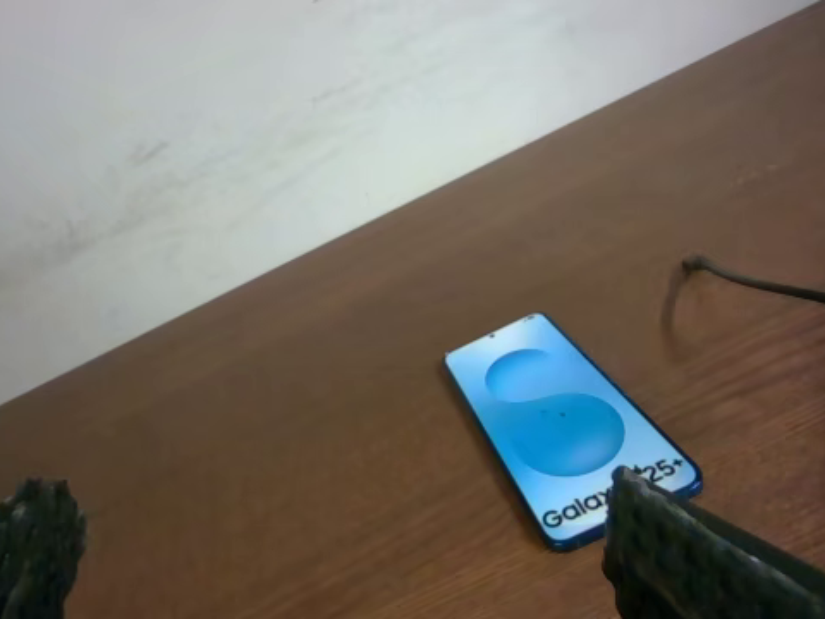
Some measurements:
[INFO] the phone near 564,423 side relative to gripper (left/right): right
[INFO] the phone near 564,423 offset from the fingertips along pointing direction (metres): 0.17
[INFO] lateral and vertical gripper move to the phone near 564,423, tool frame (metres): right by 0.12, down by 0.11
